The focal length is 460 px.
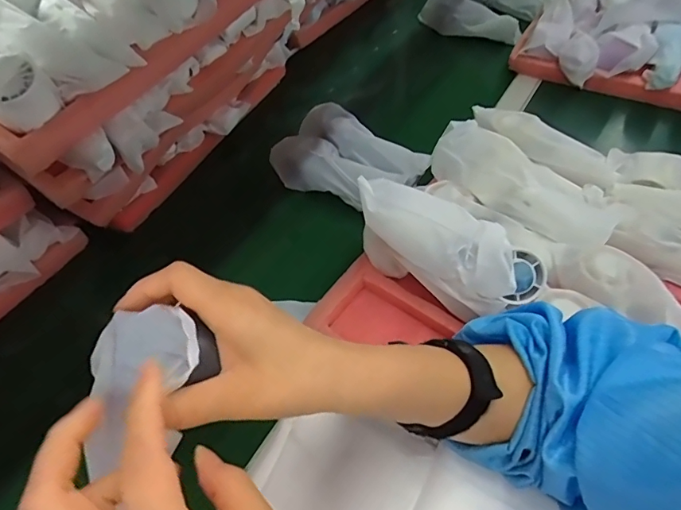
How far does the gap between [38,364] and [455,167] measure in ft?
1.908

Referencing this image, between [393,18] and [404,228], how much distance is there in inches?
33.68

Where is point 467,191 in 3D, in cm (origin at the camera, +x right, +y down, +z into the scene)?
(14.0, -7.0, 50.8)

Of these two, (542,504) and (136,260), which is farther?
(136,260)

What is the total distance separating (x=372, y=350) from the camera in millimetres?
291

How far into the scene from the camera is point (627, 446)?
264 mm

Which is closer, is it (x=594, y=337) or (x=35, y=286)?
(x=594, y=337)

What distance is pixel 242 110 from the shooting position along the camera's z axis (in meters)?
0.716

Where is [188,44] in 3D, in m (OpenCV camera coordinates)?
(-0.177, -0.246, 0.527)

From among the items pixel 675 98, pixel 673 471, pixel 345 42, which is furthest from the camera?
pixel 345 42

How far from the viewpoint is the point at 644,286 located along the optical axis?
423mm

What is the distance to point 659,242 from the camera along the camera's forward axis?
1.517 feet

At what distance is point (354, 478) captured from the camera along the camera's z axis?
371 mm

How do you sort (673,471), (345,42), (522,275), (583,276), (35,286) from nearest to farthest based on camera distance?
1. (673,471)
2. (583,276)
3. (522,275)
4. (35,286)
5. (345,42)

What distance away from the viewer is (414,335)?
19.13 inches

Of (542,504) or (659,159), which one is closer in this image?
(542,504)

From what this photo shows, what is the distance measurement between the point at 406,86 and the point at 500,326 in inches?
35.16

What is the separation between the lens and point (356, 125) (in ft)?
2.100

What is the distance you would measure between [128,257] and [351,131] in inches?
13.98

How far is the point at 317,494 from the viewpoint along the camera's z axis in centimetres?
36.4

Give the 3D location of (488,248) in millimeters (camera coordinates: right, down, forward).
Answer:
(132, -6, 412)

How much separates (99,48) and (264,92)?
0.368m

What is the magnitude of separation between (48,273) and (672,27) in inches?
38.63
